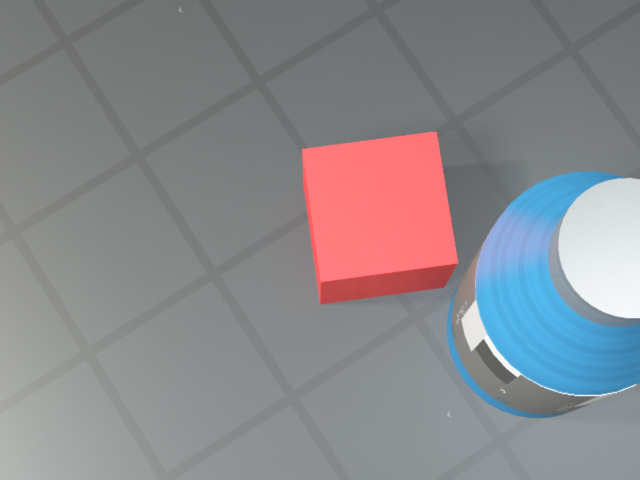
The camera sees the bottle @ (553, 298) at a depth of 284 mm.
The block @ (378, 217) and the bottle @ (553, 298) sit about 81 mm from each other.
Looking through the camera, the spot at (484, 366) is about 340 mm away.
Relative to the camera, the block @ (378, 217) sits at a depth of 354 mm.
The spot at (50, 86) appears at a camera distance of 402 mm.
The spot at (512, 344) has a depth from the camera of 299 mm.
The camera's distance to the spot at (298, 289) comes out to 388 mm.
